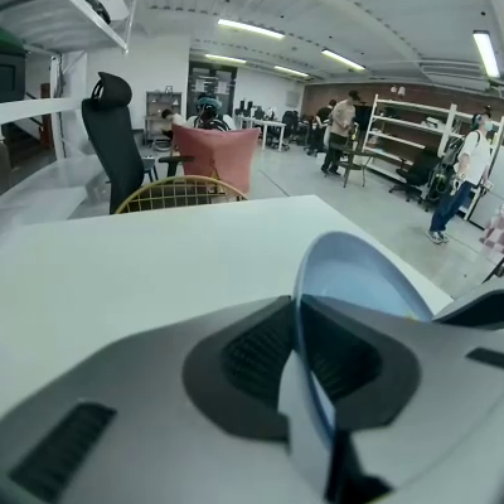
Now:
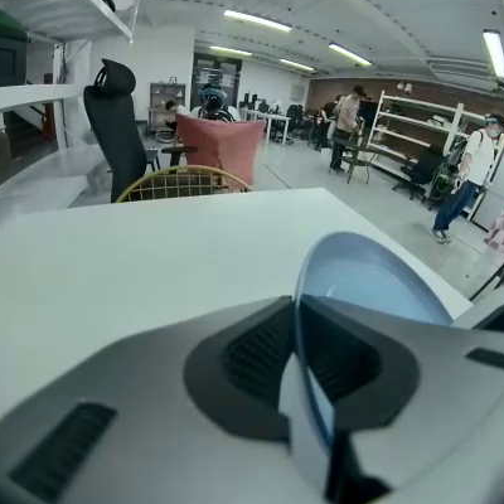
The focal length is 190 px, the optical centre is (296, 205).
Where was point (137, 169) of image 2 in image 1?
[135, 179]
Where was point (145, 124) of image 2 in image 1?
[142, 132]
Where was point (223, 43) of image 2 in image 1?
[218, 51]
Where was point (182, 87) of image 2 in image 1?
[177, 96]
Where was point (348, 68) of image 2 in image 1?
[342, 73]
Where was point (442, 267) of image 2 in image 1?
[441, 268]
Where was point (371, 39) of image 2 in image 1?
[363, 44]
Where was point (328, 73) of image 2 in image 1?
[322, 79]
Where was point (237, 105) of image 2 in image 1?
[233, 112]
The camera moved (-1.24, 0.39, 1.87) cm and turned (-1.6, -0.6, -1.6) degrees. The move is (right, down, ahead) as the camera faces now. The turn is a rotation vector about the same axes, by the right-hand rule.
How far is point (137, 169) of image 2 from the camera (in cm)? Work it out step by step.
Match in image 1: (135, 179)
Lens distortion: too large to triangulate
Depth by eye ≈ 88.5 cm
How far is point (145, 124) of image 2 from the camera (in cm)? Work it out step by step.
Match in image 1: (142, 132)
Lens distortion: too large to triangulate
Depth by eye ≈ 346.4 cm
